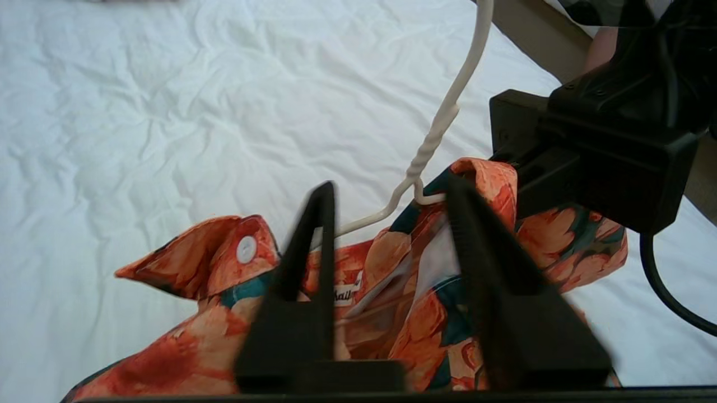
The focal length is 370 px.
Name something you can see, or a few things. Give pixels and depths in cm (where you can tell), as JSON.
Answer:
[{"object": "hanger", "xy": [431, 140]}, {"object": "bed", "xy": [140, 112], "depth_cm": 59.3}, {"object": "shirt", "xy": [404, 280]}]

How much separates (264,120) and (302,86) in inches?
3.84

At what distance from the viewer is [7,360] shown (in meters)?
0.400

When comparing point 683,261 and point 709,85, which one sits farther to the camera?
point 683,261

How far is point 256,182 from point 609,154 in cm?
46.1

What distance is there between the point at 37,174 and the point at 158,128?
0.576 ft

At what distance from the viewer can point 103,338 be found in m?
0.419

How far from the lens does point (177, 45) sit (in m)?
0.680

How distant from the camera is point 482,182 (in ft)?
0.483

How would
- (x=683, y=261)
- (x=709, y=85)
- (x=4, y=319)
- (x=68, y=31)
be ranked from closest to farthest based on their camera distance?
1. (x=709, y=85)
2. (x=4, y=319)
3. (x=683, y=261)
4. (x=68, y=31)

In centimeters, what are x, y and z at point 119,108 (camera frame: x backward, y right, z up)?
(-59.5, -39.6, 16.3)

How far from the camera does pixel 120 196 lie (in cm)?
51.2

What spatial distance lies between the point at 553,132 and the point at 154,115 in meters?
0.608

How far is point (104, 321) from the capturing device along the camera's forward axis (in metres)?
0.429

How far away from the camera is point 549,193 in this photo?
167mm

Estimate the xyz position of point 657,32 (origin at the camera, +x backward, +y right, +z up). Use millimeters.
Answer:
(-161, 136, 79)

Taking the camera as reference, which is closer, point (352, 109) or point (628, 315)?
point (628, 315)

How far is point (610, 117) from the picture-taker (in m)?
0.159
